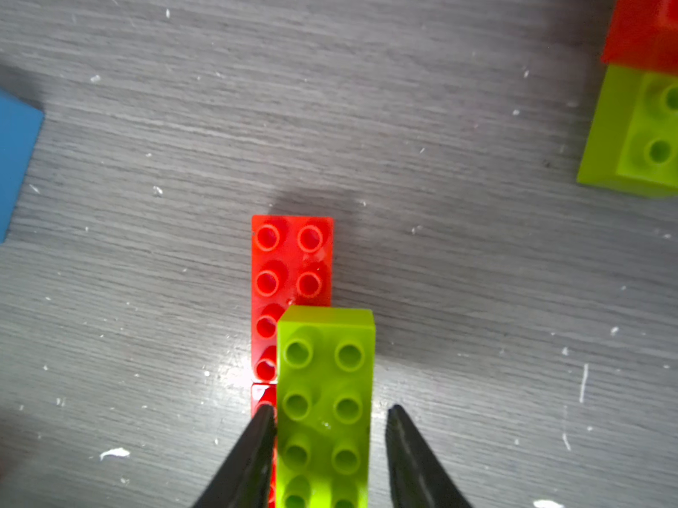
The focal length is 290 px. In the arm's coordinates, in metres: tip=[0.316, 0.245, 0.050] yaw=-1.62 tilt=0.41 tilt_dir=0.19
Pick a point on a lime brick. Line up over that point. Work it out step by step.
Lime brick: pixel (324, 395)
Where the gripper would land: (337, 417)
Error right in the image: about -0.002 m
Error up in the image: about 0.015 m
Image right, in the arm's axes = (cos(yaw), sin(yaw)) = (cos(-1.62), sin(-1.62)) = (-0.049, -0.999)
Image up, in the arm's axes = (-sin(yaw), cos(yaw)) = (0.999, -0.049)
Move = error right * image right + error up * image up = -0.002 * (-0.049, -0.999) + 0.015 * (0.999, -0.049) = (0.015, 0.001) m
Target = tip + move = (0.316, 0.245) + (0.015, 0.001) = (0.331, 0.246) m
Distance to move = sqrt(0.015^2 + 0.001^2) = 0.015 m
Already lined up (within 0.02 m)? 0.015 < 0.02, so yes
